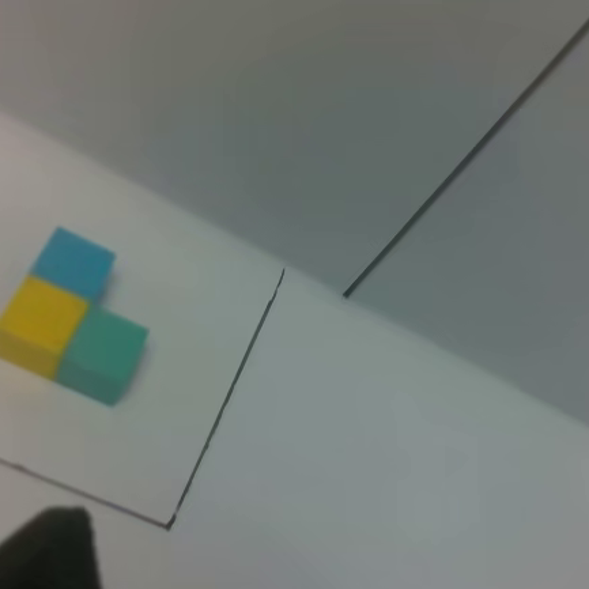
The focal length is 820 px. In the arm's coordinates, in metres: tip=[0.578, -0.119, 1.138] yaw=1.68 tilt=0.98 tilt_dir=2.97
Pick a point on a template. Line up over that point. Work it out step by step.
Template: at (61, 320)
Spot straight below the gripper: below the picture
Offset right in the picture ≈ -0.042 m
Offset up in the picture ≈ 0.221 m
Picture right, in the arm's axes = (cos(yaw), sin(yaw)) = (cos(1.68), sin(1.68)) = (-0.109, 0.994)
Picture up, in the arm's axes = (-sin(yaw), cos(yaw)) = (-0.994, -0.109)
Move = offset right · picture right + offset up · picture up = -0.042 · (-0.109, 0.994) + 0.221 · (-0.994, -0.109) = (-0.215, -0.066) m
Target = tip + move = (0.578, -0.119) + (-0.215, -0.066) = (0.363, -0.185) m
Distance to move = √((-0.215)² + (-0.066)²) = 0.225 m
Lined up before the move (within 0.02 m)? 0.225 ≥ 0.02, so no
